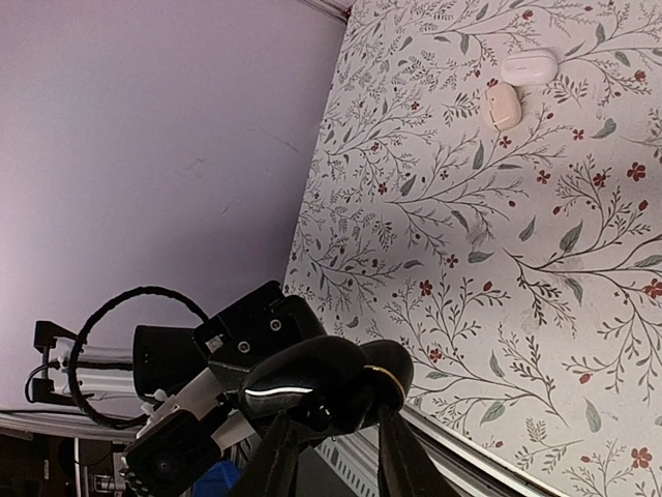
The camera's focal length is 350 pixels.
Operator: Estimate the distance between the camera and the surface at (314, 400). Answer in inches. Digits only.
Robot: 4.0
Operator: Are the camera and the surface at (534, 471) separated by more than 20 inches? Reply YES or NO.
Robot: NO
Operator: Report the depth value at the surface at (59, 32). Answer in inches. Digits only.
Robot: 17.2
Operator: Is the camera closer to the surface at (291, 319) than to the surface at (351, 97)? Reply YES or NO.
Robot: YES
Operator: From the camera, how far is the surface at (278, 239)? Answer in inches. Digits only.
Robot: 29.7
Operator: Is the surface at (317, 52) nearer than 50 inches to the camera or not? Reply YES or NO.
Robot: YES
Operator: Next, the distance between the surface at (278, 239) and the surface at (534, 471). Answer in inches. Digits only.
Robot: 25.0
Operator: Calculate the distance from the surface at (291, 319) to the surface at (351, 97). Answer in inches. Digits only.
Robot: 20.5
